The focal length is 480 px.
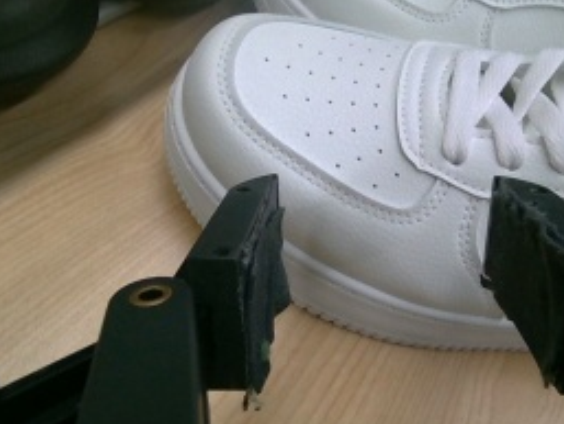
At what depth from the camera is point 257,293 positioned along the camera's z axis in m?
0.083

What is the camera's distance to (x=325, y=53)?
0.512ft

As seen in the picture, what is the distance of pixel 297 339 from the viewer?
16.9 cm

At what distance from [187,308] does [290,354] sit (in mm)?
104

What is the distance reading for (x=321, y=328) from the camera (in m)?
0.172

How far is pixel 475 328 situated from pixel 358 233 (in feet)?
0.177

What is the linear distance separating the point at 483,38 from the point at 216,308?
16.0 centimetres

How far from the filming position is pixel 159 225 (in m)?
0.180

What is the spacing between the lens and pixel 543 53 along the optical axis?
141mm

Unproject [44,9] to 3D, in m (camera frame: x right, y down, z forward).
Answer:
(-0.081, -0.070, 0.172)

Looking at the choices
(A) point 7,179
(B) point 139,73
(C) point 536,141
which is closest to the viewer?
(C) point 536,141

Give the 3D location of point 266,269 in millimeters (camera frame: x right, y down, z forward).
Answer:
(-3, 11, 90)

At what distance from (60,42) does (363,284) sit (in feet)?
0.435

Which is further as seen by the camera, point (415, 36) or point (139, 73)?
point (139, 73)

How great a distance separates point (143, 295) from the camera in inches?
2.93

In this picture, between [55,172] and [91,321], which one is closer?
[91,321]

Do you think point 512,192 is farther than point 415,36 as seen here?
No

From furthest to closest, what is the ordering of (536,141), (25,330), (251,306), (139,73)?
(139,73), (25,330), (536,141), (251,306)

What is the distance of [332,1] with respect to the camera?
7.62 inches

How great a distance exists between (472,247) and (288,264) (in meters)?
0.058

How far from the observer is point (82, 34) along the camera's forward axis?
0.583 ft

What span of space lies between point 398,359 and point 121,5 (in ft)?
0.631

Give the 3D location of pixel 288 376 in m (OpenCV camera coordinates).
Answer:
(0.003, 0.056, 0.162)
